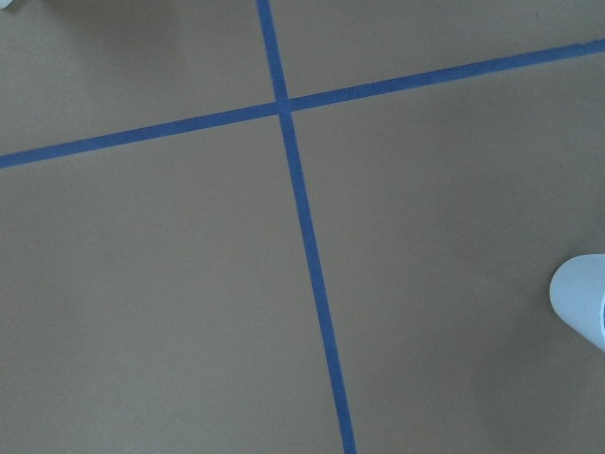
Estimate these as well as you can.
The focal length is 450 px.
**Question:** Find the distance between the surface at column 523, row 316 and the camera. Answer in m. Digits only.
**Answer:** 0.345

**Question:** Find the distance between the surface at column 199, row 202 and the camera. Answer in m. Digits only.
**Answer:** 0.350

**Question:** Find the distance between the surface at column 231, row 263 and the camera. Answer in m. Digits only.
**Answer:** 0.353

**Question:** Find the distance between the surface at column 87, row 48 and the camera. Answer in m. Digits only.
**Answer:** 0.344

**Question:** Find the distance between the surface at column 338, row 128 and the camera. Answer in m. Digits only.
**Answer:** 0.340

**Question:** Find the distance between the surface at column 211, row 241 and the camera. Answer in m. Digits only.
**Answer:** 0.352

